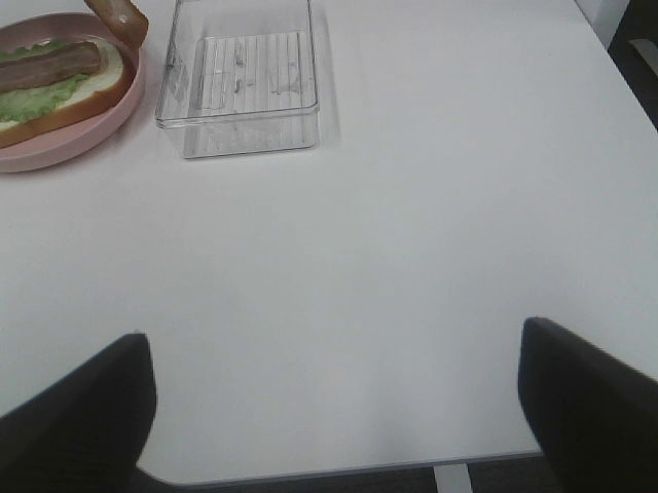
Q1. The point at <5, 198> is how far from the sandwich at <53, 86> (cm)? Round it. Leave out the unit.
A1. 11

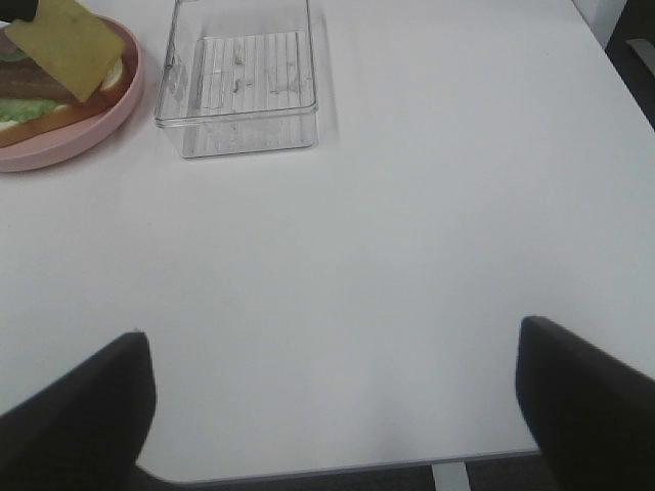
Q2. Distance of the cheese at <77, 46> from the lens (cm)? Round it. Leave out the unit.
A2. 46

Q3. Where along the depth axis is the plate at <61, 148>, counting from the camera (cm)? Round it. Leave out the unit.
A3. 43

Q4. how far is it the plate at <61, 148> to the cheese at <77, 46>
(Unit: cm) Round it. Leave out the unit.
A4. 10

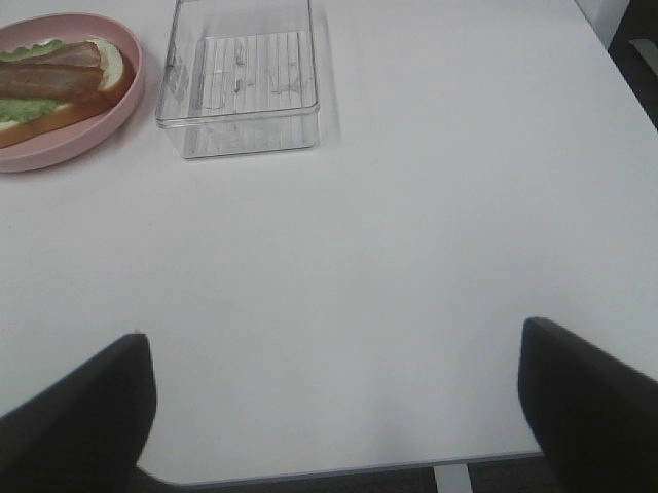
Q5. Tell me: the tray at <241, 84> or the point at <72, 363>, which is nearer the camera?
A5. point at <72, 363>

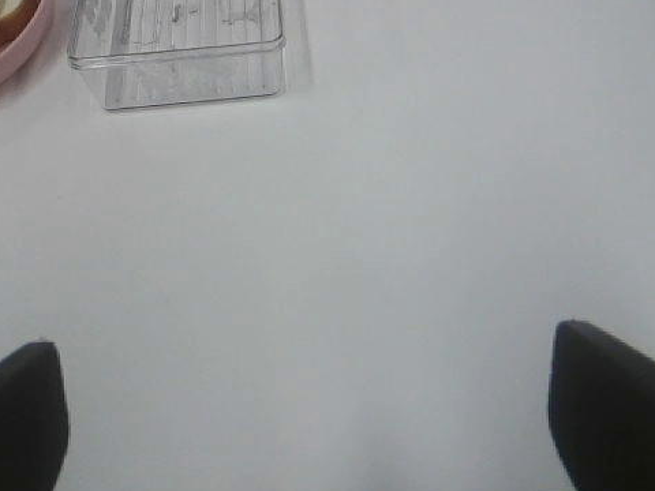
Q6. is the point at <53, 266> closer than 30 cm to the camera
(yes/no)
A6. No.

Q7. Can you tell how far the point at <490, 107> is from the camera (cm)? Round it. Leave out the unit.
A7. 43

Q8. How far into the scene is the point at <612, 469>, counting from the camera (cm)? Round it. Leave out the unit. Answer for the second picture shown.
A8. 9

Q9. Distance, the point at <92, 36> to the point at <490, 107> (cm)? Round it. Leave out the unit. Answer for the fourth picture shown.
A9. 26

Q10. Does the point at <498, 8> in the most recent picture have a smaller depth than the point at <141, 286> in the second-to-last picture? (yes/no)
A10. No.

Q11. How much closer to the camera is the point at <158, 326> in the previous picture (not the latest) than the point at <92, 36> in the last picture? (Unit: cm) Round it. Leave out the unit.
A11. 7

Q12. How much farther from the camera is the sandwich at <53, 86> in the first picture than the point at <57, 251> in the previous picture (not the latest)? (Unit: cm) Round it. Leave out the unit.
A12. 7

